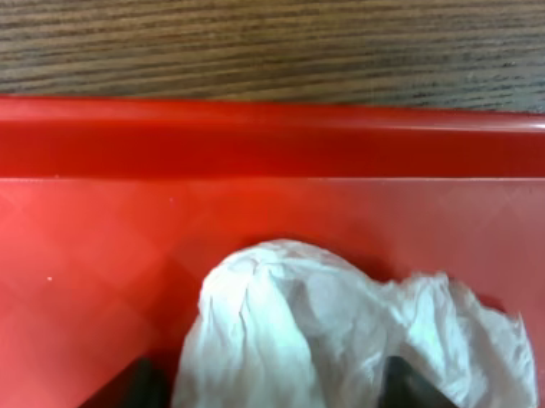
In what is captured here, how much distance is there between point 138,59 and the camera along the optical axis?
0.09 metres

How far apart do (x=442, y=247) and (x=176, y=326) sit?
0.06 m

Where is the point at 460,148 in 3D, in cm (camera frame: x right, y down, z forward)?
(3.9, -1.1, 9.7)

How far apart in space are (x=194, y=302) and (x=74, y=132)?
4.2 centimetres

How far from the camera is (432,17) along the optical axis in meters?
0.10

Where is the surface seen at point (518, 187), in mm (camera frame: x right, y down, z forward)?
(60, -4, 112)

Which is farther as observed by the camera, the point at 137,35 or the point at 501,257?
the point at 501,257

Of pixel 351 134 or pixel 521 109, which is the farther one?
pixel 521 109

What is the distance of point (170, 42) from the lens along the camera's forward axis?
9.2cm

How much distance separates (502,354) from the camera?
4.04 inches

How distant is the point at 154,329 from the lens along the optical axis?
97mm

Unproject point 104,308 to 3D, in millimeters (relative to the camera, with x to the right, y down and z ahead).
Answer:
(-34, 21, 94)

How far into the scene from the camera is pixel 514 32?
0.356 feet

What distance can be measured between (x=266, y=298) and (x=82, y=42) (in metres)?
0.06

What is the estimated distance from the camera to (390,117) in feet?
0.29

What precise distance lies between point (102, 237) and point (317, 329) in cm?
4.6

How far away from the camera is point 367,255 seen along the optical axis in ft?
0.35

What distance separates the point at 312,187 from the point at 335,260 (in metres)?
0.02

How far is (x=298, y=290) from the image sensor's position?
91mm

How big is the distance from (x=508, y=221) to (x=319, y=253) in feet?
0.17

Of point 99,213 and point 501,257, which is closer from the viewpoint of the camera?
point 99,213
